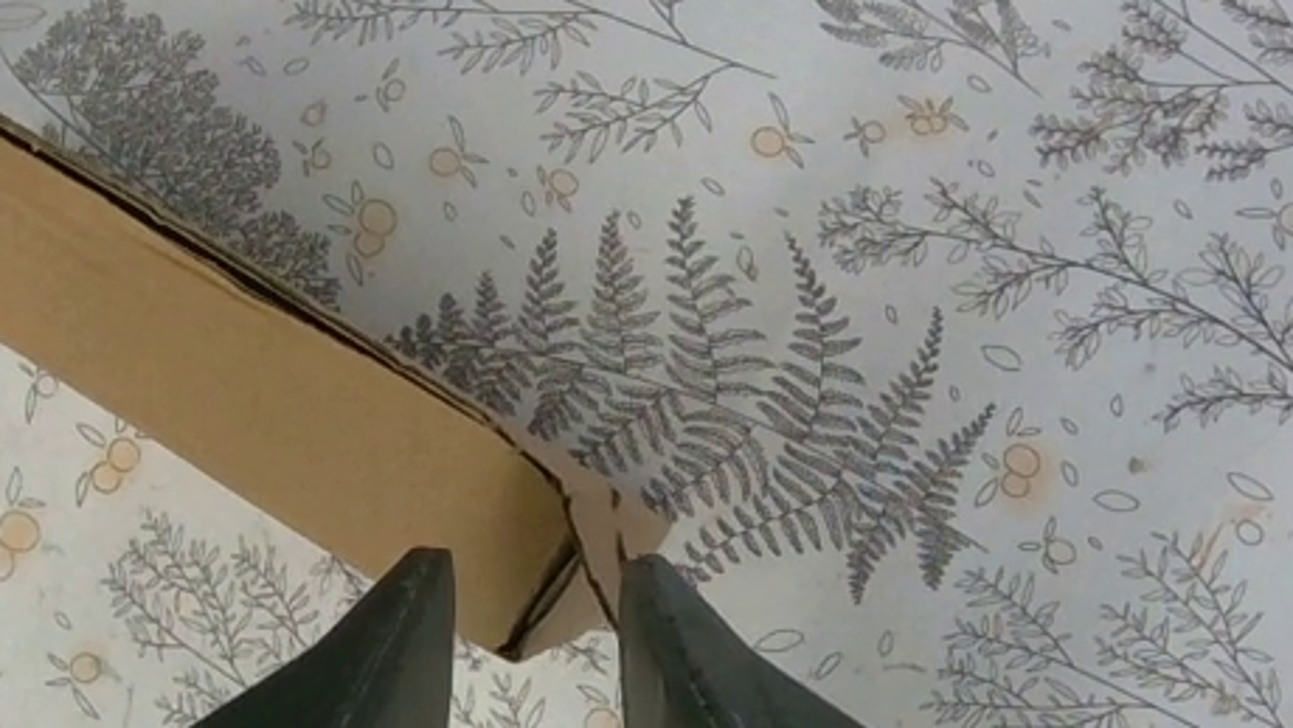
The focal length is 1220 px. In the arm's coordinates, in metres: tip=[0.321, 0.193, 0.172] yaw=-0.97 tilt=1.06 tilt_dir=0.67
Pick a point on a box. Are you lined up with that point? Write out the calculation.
Box: at (234, 375)
Where the gripper would land if lowered straight down: (563, 594)
Offset right in the picture ≈ -0.052 m
Offset up in the picture ≈ 0.034 m
Picture right, in the arm's axes = (cos(yaw), sin(yaw)) = (cos(-0.97), sin(-0.97)) = (0.565, -0.825)
Picture up, in the arm's axes = (-sin(yaw), cos(yaw)) = (0.825, 0.565)
Move = offset right · picture right + offset up · picture up = -0.052 · (0.565, -0.825) + 0.034 · (0.825, 0.565) = (-0.001, 0.062) m
New position = tip + move = (0.321, 0.193) + (-0.001, 0.062) = (0.320, 0.255) m
Distance to move = √((-0.001)² + 0.062²) = 0.062 m
Lined up (within 0.02 m)? 0.062 ≥ 0.02, so no
